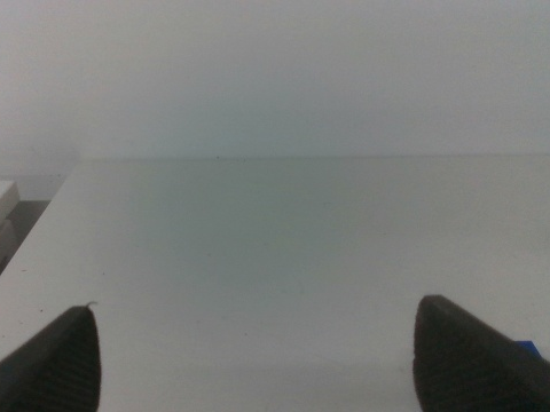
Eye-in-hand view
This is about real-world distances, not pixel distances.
1. How far apart, point to point, are the spot at pixel x=252, y=285 and the spot at pixel x=533, y=391? Use a full sentence.
Taking depth into account, the spot at pixel x=252, y=285 and the spot at pixel x=533, y=391 are 34.4cm apart.
2. From the spot at pixel x=236, y=354, how far is the spot at pixel x=29, y=187? Use a full sentence.
The spot at pixel x=29, y=187 lies at a distance from the spot at pixel x=236, y=354 of about 42.7cm.
3. I'm wondering how far the spot at pixel x=61, y=206 is from the spot at pixel x=493, y=348. Use a full sentence.
The spot at pixel x=493, y=348 and the spot at pixel x=61, y=206 sit about 50.3cm from each other.
4. How far off is the spot at pixel x=61, y=206 from whoever took this picture? Use a full sentence.
The picture puts the spot at pixel x=61, y=206 at a depth of 52.4cm.
5. Camera distance of the spot at pixel x=533, y=391? Tell me briefly.
The spot at pixel x=533, y=391 is at a depth of 8.0cm.
6. Tell me: the spot at pixel x=493, y=348 or the spot at pixel x=126, y=300, which is nearer the camera? Use a full sentence.
Of the spot at pixel x=493, y=348 and the spot at pixel x=126, y=300, the camera is closer to the spot at pixel x=493, y=348.
7. distance from camera to the spot at pixel x=236, y=354? Use a full sentence.
The picture puts the spot at pixel x=236, y=354 at a depth of 35.2cm.
